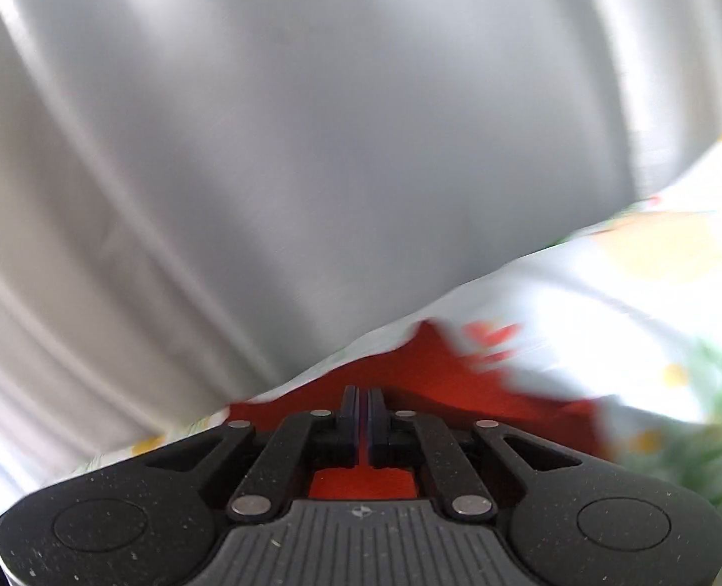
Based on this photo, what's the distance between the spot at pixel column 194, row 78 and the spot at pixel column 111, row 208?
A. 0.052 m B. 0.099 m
B
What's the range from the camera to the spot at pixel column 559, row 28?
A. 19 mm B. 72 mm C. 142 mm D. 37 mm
C
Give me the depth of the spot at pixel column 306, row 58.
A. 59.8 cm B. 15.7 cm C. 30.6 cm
B
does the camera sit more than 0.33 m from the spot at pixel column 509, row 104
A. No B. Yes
A
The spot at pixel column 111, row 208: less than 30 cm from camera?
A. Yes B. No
A
